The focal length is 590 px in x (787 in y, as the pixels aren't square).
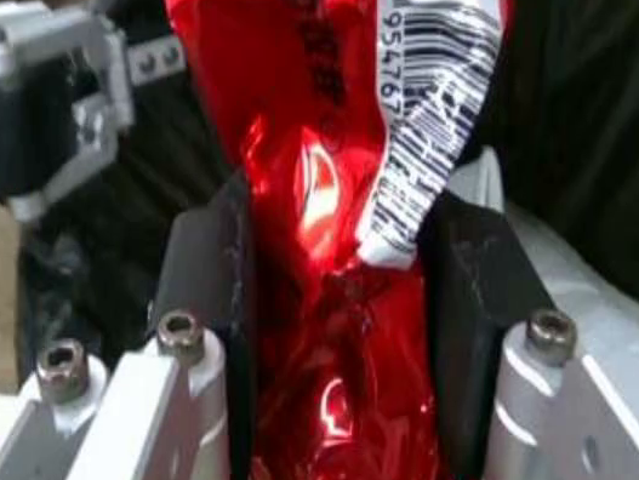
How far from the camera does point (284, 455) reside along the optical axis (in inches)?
4.52

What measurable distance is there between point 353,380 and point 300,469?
0.017 metres

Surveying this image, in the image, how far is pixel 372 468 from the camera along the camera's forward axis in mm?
114

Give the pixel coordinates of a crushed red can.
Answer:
(337, 177)

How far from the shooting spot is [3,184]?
16.1 centimetres

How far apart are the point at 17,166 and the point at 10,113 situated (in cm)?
1.2

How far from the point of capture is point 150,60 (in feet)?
0.687

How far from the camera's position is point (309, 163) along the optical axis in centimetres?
11.3

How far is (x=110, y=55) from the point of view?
191mm

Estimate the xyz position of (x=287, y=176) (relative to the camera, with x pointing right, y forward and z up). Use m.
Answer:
(-0.006, 0.115, 0.010)

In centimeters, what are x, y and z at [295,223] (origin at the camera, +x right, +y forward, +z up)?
(-0.5, 11.3, 0.3)

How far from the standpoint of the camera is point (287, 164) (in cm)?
11.5

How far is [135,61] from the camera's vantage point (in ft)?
0.672
